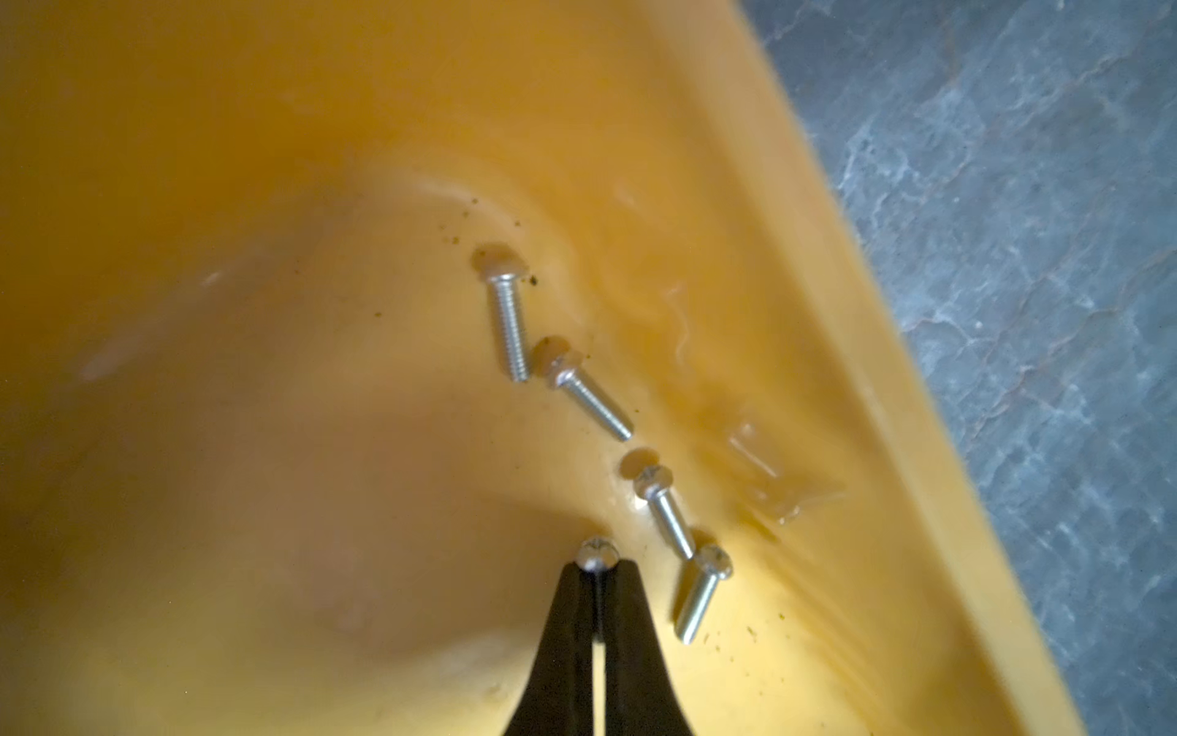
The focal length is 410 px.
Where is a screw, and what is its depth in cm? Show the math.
Pixel: (713, 560)
Edge pixels: (674, 630), (722, 549)
Size in pixels = √((722 - 674)² + (630 - 549)²) = 94 px
True size ≈ 2.3 cm
Depth = focal length × true size / size in pixels = 410 × 2.3 / 94 = 10.0 cm
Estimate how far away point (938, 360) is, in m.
0.111
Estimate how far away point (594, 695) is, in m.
0.098
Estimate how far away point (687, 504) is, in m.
0.102
